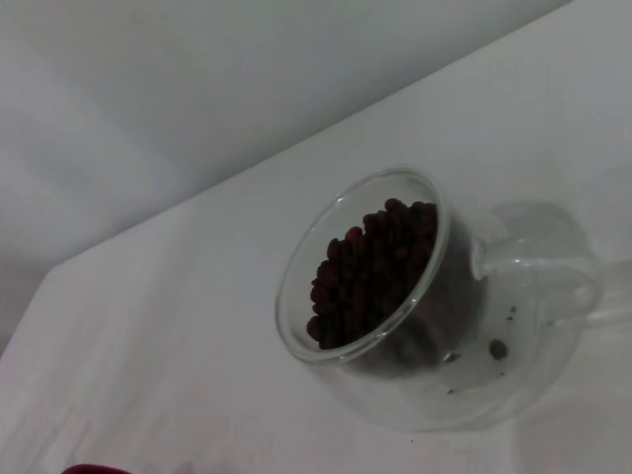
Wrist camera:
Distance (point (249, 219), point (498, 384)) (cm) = 28.2
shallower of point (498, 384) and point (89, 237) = point (498, 384)
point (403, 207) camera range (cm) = 24.4
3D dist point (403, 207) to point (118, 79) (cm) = 34.0
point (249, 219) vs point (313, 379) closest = point (313, 379)
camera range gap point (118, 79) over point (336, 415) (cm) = 19.5
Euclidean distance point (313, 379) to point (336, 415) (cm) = 3.1
